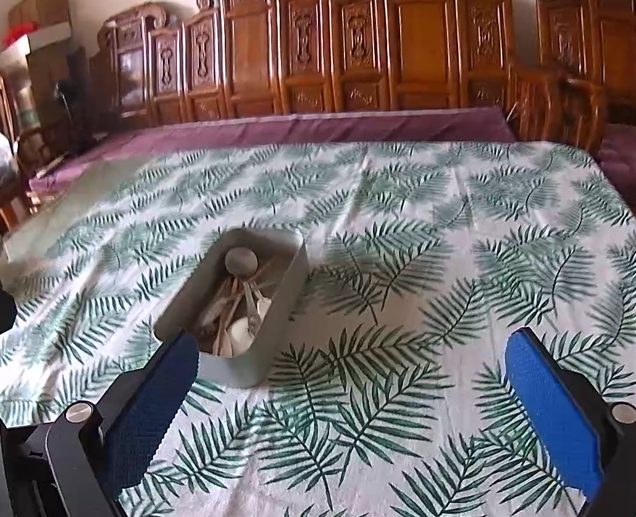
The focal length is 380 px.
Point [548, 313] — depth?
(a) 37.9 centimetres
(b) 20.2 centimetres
a
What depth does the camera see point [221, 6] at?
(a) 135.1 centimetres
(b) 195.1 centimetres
a
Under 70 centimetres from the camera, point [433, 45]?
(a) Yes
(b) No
b
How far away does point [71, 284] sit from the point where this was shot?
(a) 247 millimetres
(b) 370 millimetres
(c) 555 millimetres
c
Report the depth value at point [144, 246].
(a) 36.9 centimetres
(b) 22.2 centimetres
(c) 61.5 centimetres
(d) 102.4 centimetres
c
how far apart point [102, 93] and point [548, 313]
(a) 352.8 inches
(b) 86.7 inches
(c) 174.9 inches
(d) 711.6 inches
b
